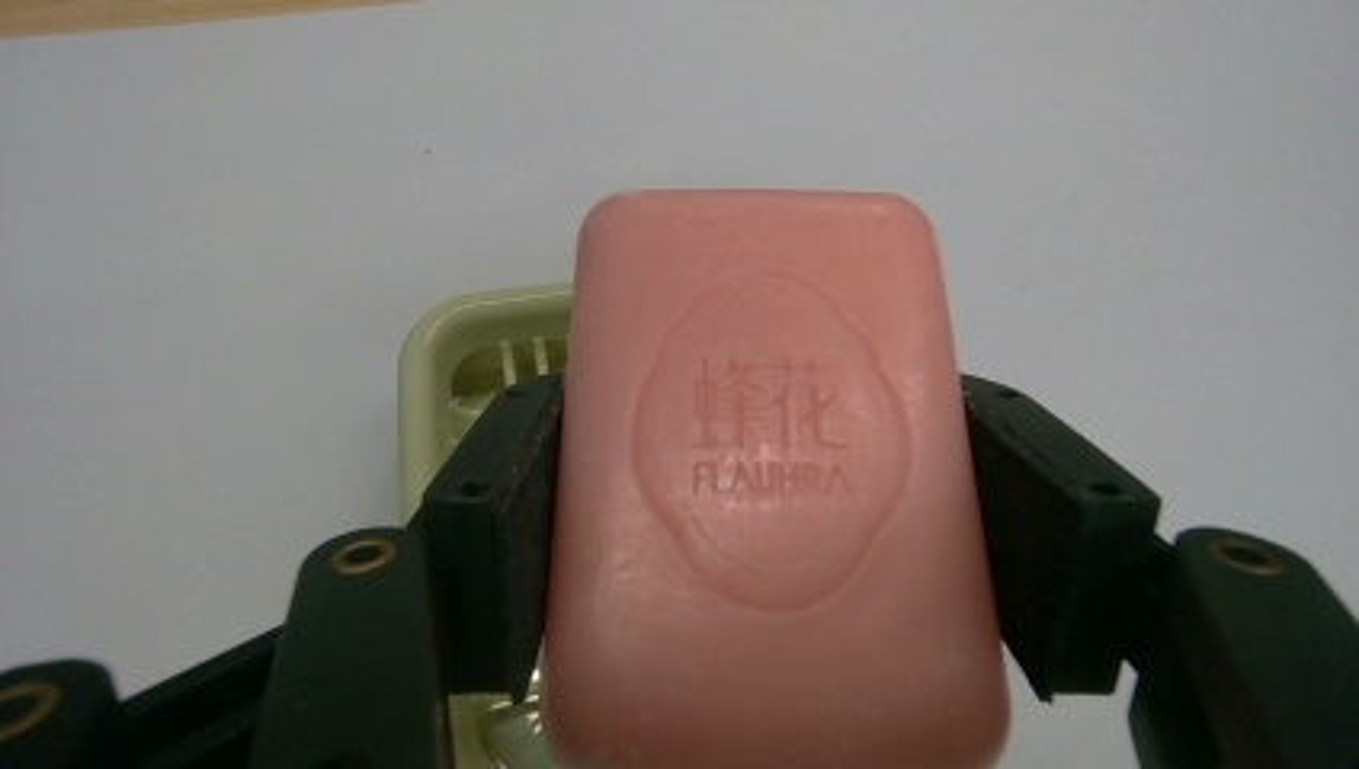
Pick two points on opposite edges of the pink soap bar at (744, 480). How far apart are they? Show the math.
Actual size: about 4.5 cm
Endpoints: (559, 480), (972, 480)
Size in the image = 972 - 559 = 413 px
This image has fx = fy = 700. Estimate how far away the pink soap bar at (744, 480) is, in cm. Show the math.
Depth = focal length * actual size / size in the image = 700 * 4.5 / 413 = 7.6 cm
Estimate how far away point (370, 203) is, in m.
0.231
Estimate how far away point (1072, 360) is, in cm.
22.5
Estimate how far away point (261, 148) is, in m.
0.239
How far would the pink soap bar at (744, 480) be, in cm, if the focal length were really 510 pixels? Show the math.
Depth = focal length * actual size / size in the image = 510 * 4.5 / 413 = 5.6 cm
